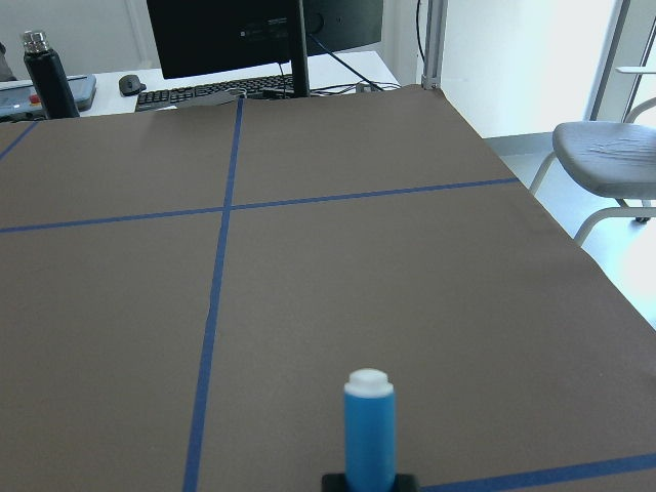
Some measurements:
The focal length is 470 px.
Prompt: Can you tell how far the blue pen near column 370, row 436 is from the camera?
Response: 166 mm.

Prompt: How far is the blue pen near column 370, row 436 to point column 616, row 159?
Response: 1810 mm.

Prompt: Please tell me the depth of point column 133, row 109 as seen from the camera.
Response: 1270 mm.

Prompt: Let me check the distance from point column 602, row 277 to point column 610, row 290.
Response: 22 mm.

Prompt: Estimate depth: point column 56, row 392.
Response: 405 mm.

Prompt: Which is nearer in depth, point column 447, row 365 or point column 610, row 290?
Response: Point column 447, row 365.

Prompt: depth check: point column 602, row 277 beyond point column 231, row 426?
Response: Yes.

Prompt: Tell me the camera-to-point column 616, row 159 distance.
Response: 1639 mm.

